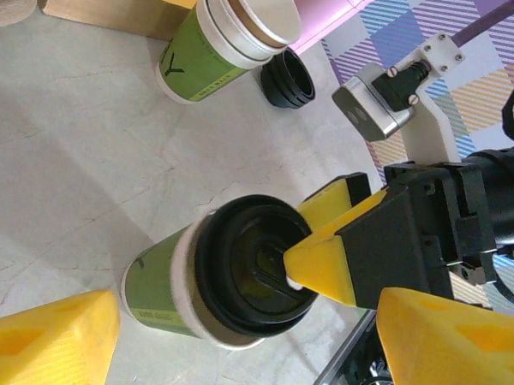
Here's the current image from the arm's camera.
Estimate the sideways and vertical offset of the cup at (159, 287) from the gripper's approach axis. left: 2.1in, down: 3.0in
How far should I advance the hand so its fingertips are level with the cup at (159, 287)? 3.5in
